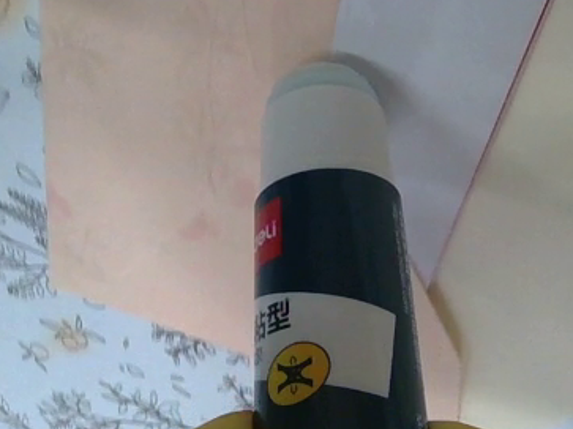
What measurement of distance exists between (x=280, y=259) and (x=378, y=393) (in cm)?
2.4

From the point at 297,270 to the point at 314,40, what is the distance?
4.8 centimetres

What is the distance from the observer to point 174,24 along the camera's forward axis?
0.405 feet

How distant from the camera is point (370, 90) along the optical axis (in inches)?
4.34

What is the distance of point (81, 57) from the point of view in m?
0.134

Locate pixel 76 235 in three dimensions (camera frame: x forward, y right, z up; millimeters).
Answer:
(158, -52, -5)

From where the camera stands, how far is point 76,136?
0.144 m

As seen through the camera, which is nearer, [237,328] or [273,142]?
[273,142]

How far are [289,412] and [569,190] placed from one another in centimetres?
7.0

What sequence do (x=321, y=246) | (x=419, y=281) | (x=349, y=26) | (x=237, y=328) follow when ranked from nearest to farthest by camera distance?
(x=321, y=246)
(x=349, y=26)
(x=419, y=281)
(x=237, y=328)

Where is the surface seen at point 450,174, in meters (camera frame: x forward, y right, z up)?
(0.119, 0.032, 0.008)

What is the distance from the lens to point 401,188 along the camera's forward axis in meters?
0.123

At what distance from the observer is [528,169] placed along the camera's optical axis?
4.47 inches

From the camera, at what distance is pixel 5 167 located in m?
0.156

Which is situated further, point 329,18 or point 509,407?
point 509,407

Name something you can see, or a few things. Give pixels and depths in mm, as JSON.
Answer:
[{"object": "dark glue stick", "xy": [335, 313], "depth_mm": 84}, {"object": "letter", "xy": [463, 11], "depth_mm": 104}]

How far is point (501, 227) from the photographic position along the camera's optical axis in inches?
4.75

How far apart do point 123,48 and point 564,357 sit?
0.115 meters
